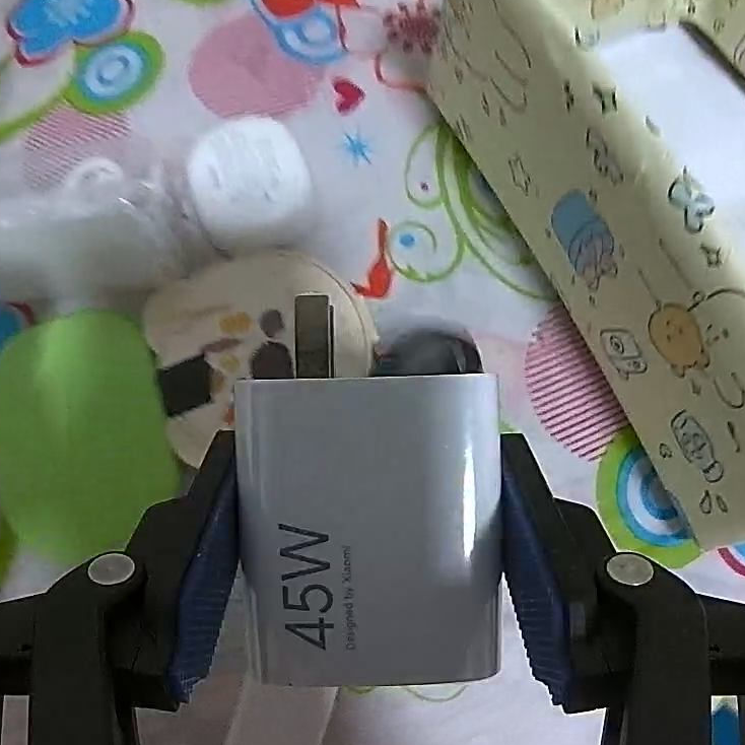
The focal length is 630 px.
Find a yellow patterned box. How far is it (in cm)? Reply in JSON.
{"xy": [710, 248], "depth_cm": 12.5}
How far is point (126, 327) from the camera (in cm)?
21.4
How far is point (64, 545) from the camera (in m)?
0.188
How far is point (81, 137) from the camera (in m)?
0.249
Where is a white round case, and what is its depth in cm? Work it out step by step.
Position in the image: (249, 187)
Edges: (189, 198), (310, 170)
Apparent span = √((310 − 189)² + (198 − 170)²) = 124 px
Actual span ≈ 4.5 cm
Distance from the camera = focal length × actual span ÷ apparent span = 630 × 4.5 ÷ 124 = 22.9 cm
